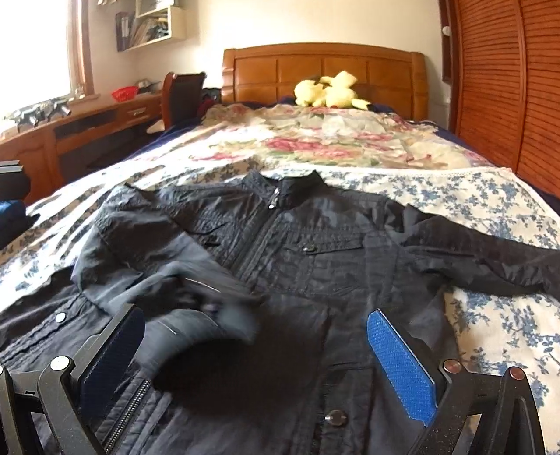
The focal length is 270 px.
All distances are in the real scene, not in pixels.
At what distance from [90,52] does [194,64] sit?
846mm

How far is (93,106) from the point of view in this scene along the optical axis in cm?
137.8

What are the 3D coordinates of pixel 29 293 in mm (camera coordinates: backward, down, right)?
(-241, 91, -340)

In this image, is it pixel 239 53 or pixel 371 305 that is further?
pixel 239 53

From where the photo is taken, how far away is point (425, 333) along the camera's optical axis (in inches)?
8.45

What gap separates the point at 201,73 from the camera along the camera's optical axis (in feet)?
4.580

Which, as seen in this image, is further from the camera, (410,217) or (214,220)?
(214,220)

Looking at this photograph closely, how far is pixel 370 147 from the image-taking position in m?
0.932

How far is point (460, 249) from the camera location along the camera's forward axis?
0.312 m

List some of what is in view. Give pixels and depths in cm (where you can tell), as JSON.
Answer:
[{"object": "black jacket", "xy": [306, 272], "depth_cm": 33.0}, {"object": "bed", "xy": [504, 333]}]

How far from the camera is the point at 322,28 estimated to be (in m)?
1.485

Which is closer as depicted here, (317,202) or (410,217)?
(410,217)

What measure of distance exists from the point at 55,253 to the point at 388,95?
1868mm

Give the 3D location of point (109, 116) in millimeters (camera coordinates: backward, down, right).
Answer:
(-1286, -676, -1005)

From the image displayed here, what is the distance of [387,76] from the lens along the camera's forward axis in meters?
1.492

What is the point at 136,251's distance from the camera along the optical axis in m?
0.321

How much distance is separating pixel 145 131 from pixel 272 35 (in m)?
1.129

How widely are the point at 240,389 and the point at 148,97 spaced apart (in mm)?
1965
